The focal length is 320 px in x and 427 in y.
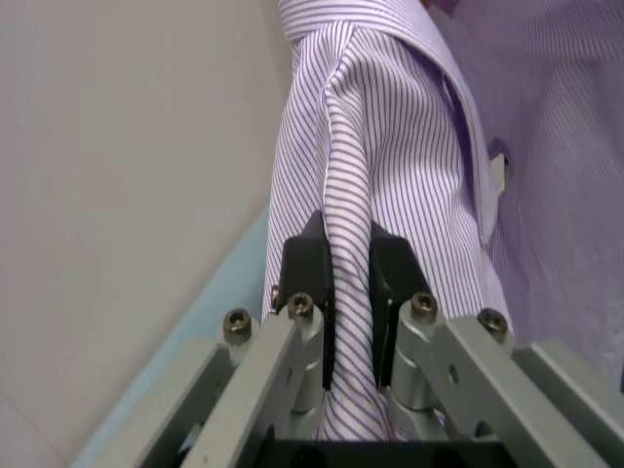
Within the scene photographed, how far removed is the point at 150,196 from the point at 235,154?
0.755ft

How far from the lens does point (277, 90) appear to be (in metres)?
0.885

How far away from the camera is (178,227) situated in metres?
0.608

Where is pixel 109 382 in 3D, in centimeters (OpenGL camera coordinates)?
(-31.7, -17.4, -49.9)

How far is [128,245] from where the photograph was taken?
0.523 meters

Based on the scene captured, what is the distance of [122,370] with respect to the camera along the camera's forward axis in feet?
1.692

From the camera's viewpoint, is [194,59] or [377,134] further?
[194,59]

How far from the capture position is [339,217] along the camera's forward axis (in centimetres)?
11.8

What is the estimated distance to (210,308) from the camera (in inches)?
22.09

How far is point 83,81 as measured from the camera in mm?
462

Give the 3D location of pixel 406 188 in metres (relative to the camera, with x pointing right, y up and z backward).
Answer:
(0.045, 0.017, -0.145)

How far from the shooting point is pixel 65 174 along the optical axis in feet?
1.456

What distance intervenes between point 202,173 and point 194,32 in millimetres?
213

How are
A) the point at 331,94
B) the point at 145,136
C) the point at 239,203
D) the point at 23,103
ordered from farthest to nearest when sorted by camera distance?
the point at 239,203, the point at 145,136, the point at 23,103, the point at 331,94

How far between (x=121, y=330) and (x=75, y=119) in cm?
25.1

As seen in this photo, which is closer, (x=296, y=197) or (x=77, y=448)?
(x=296, y=197)

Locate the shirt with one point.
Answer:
(352, 253)

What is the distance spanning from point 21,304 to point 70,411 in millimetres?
136
